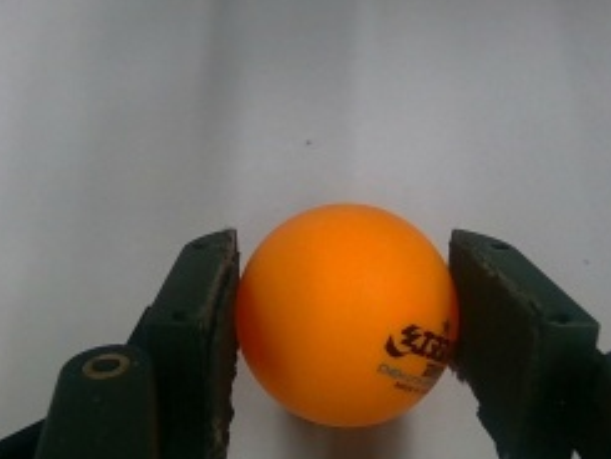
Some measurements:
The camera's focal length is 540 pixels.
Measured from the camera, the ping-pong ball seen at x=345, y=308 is 77 mm away.
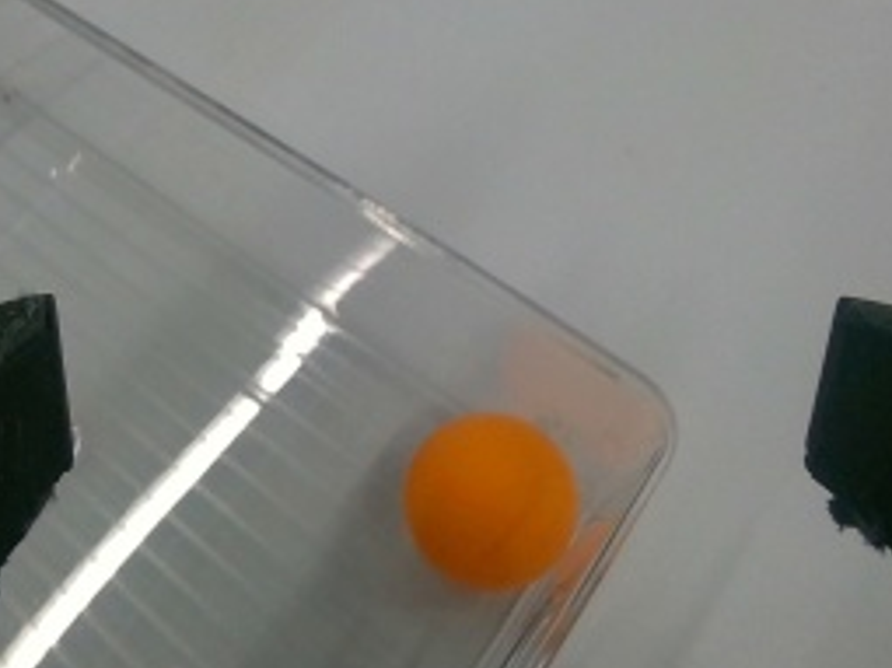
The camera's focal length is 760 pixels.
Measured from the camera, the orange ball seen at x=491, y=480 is 181 mm away.
